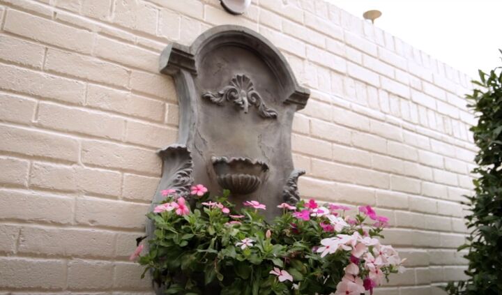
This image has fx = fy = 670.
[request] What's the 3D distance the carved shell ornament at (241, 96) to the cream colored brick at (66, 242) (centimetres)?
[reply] approximately 55cm
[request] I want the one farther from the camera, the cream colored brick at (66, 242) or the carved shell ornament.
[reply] the carved shell ornament
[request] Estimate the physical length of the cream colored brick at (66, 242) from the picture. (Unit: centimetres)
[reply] approximately 19cm
